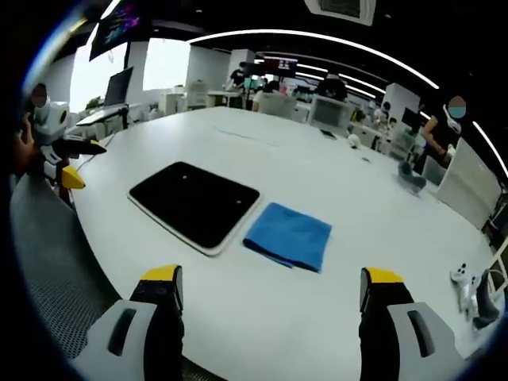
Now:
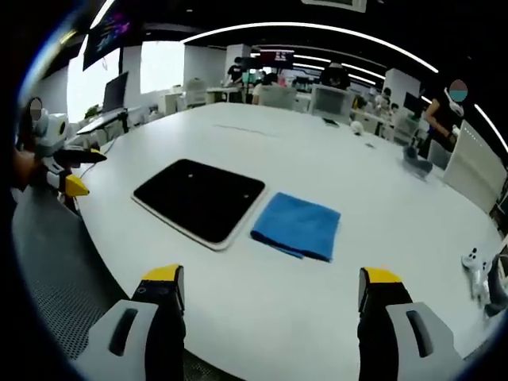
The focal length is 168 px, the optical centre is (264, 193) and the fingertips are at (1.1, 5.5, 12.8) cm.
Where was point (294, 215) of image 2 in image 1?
[287, 225]
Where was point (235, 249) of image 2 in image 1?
[228, 256]
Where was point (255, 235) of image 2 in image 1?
[247, 243]
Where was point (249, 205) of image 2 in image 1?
[243, 213]
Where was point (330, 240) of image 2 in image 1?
[320, 251]
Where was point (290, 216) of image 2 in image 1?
[283, 226]
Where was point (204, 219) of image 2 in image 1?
[198, 223]
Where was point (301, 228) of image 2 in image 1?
[293, 239]
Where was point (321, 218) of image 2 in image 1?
[313, 230]
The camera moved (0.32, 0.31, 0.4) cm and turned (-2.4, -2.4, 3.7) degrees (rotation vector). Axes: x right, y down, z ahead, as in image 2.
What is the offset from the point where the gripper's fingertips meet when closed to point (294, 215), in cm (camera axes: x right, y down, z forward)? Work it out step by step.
Same point in image 1: (287, 225)
Lens distortion: small
Corrected for the turn = (287, 225) rotated by (2.4, 2.4, -3.7) degrees = (296, 216)
Shift in x = 296 - 294 = 2 px, too small to triangulate
Depth by eye ≈ 24.4 cm
Right of the camera = (x - centre x) × depth / focal length = (294 - 264) × 24.4 / 168 = 4.4 cm
Down from the camera = (y - centre y) × depth / focal length = (215 - 193) × 24.4 / 168 = 3.2 cm
From the fingertips = (right, down, depth) - fingertips = (4.4, 3.2, 24.4) - (1.1, 5.5, 12.8) = (3.3, -2.3, 11.6) cm
Would the fingertips close on that exact spot? no
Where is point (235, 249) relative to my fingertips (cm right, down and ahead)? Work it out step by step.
Same point in image 1: (228, 256)
Lens distortion: small
Corrected for the turn = (228, 256) rotated by (2.4, 2.4, -3.7) degrees = (240, 250)
Shift in x = 240 - 235 = 5 px, too small to triangulate
Depth by eye ≈ 20.1 cm
Right of the camera ≈ -3.7 cm
Down from the camera ≈ 7.1 cm
From the fingertips = (right, down, depth) - fingertips = (-3.7, 7.1, 20.1) - (1.1, 5.5, 12.8) = (-4.8, 1.6, 7.3) cm
Would the fingertips close on that exact spot? no
